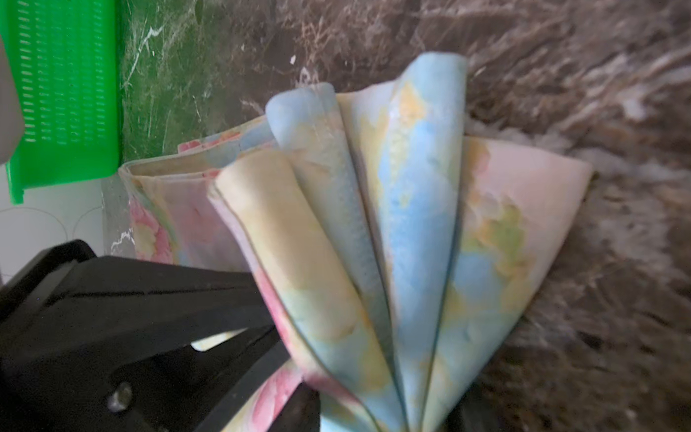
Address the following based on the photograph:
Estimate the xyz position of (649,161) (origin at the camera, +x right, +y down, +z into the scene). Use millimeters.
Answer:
(61, -10, 59)

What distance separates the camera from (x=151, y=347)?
4.09 inches

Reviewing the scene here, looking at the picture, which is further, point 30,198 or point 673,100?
point 30,198

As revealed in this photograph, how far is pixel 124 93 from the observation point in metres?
0.44

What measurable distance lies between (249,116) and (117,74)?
377 mm

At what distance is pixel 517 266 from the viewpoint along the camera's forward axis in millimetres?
72

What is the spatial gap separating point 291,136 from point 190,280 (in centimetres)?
5.9

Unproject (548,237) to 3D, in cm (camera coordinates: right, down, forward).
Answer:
(4.6, 0.5, 7.0)

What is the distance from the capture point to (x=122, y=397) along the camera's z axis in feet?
0.35

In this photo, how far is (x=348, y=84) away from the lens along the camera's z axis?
0.13 metres

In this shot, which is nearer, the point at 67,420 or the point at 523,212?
the point at 523,212

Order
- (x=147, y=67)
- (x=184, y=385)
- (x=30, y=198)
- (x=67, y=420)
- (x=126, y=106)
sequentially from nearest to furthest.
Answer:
(x=67, y=420)
(x=184, y=385)
(x=147, y=67)
(x=126, y=106)
(x=30, y=198)

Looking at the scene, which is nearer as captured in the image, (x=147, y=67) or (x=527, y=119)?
(x=527, y=119)

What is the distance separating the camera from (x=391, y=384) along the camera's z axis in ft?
0.27

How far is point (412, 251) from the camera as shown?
0.251ft

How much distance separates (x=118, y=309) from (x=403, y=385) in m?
0.09

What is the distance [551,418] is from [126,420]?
0.12 metres

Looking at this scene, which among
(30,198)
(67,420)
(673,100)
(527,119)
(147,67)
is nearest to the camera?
(673,100)

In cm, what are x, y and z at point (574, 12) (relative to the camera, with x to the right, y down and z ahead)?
(5.2, -4.3, 6.8)

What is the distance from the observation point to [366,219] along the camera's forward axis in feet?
0.30

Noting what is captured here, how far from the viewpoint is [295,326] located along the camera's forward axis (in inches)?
3.30

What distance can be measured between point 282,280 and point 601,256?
0.239ft
